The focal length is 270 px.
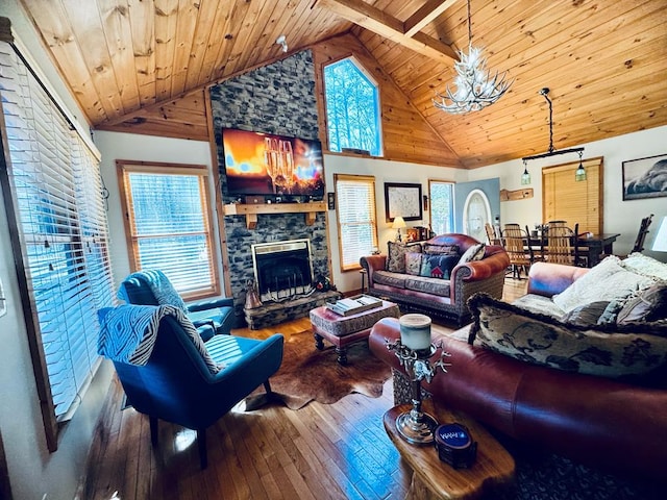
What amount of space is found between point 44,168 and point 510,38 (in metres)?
5.58

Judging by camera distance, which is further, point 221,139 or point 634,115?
point 634,115

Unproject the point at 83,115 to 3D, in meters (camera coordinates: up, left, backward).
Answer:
(1.35, 2.50, -2.75)

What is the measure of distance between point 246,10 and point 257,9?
0.46 ft

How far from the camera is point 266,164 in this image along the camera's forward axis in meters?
4.04

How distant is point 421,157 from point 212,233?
4.66 m

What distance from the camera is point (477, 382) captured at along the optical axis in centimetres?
104

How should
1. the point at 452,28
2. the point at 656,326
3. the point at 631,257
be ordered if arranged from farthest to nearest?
the point at 452,28 > the point at 631,257 > the point at 656,326

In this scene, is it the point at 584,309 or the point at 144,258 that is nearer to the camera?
the point at 584,309

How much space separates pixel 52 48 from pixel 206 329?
7.15 ft

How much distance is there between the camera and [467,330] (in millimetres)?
1896

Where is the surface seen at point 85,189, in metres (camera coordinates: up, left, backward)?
(0.53, 2.15, -2.38)

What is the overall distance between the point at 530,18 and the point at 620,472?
5126 mm

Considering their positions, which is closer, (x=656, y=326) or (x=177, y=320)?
(x=656, y=326)

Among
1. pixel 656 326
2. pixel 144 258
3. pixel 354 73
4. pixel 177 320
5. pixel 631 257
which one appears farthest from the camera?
pixel 354 73

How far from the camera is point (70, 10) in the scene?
155cm

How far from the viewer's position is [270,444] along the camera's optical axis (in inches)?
69.1

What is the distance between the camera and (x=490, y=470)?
85 cm

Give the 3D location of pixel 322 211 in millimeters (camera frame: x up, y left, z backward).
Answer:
(650, 187, -4684)

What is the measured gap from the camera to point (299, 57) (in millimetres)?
4465

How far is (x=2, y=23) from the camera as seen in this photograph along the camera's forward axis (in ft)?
3.82

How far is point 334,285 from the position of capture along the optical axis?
4.65 metres

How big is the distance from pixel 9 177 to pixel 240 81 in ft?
11.6
